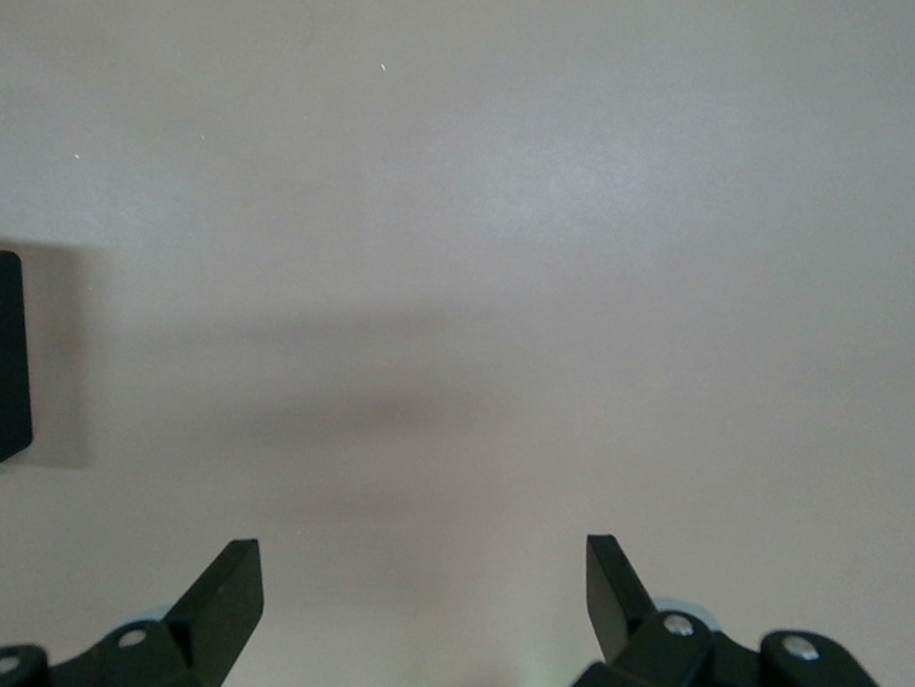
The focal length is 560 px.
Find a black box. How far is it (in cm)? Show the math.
Pixel: (13, 359)
Edges: (16, 254), (16, 452)
Size in pixels = 452 - 254 = 198 px
True size ≈ 21.6 cm
Distance = focal length × true size / size in pixels = 560 × 21.6 / 198 = 61.1 cm
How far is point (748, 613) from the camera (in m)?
0.639
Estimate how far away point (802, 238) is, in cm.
55.9
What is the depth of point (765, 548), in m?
0.624
